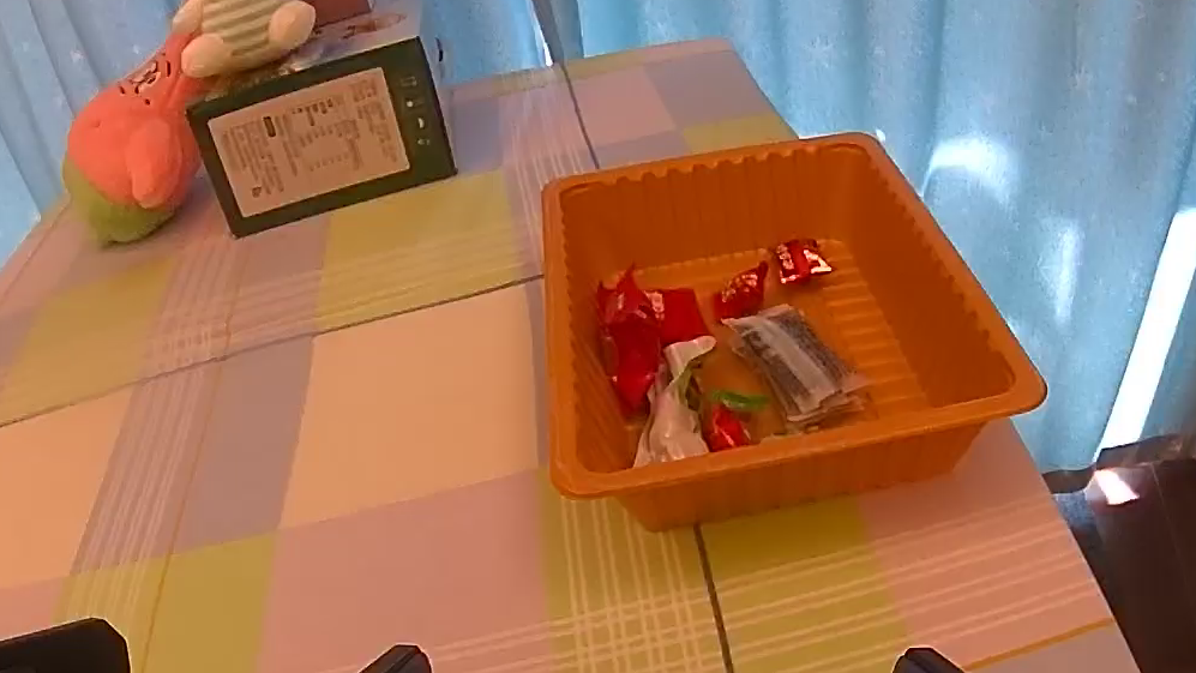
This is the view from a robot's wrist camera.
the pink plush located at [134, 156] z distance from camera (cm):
66.7
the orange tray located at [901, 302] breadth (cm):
21.5
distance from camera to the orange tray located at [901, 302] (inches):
19.3
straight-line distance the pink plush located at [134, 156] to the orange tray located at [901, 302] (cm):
64.7
